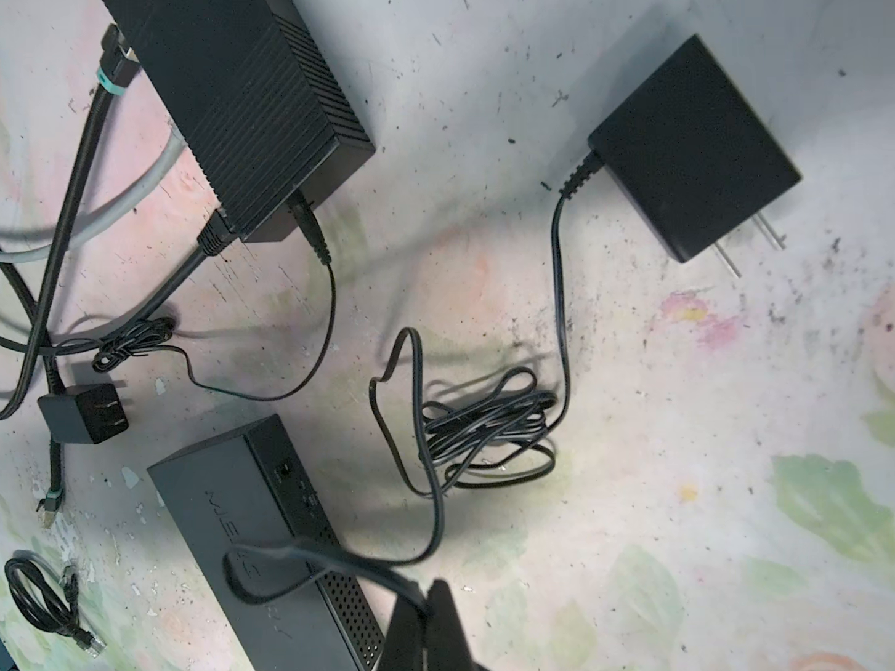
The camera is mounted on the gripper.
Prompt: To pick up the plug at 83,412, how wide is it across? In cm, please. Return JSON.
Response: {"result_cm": 5.4}

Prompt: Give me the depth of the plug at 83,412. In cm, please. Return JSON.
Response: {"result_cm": 28.3}

